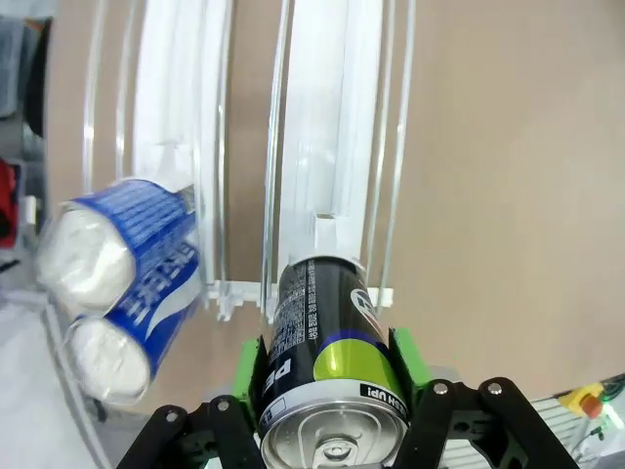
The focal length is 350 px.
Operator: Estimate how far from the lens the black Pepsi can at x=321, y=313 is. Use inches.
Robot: The camera is 5.4 in from the black Pepsi can at x=321, y=313.
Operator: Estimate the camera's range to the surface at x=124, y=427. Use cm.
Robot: About 137.7 cm.
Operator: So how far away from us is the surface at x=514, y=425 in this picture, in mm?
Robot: About 80 mm.
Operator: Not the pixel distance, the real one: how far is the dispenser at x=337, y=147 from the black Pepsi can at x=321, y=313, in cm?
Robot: About 15.2 cm.
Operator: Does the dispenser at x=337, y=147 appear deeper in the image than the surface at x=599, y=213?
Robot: no
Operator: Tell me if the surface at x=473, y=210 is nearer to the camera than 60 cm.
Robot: yes
